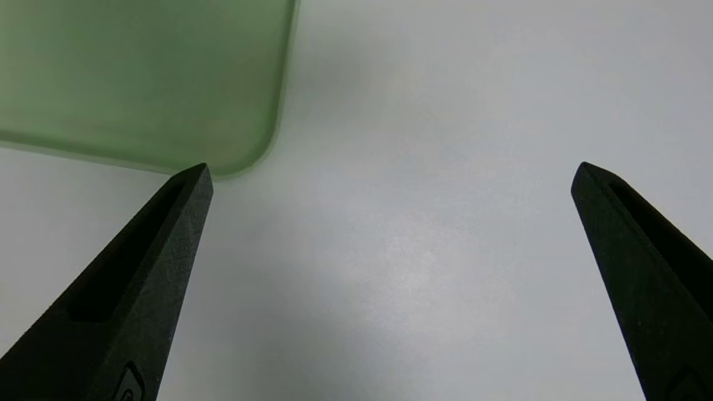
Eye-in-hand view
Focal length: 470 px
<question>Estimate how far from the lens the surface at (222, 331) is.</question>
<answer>28.3 cm</answer>
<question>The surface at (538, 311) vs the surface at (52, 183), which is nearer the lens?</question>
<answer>the surface at (52, 183)</answer>
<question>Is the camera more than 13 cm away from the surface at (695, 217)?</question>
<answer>yes</answer>
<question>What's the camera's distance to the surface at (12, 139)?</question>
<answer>25.3 cm</answer>
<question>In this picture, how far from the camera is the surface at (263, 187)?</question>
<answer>27.4 cm</answer>
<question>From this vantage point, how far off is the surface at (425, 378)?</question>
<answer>30.2 cm</answer>
